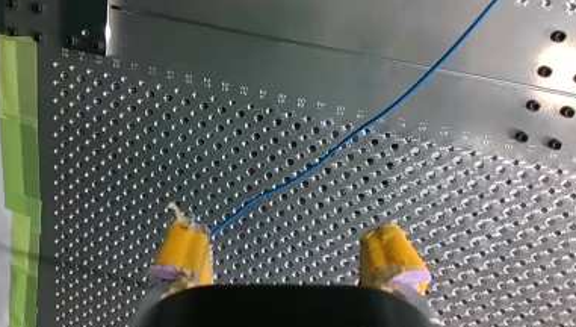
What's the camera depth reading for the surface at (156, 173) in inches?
20.1
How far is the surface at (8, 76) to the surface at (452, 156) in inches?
19.1
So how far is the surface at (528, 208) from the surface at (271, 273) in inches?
10.9
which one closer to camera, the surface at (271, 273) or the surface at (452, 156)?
surface at (452, 156)
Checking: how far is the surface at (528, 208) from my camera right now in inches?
17.5
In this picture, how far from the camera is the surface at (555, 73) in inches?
15.9
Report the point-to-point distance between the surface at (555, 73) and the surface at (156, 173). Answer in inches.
16.0
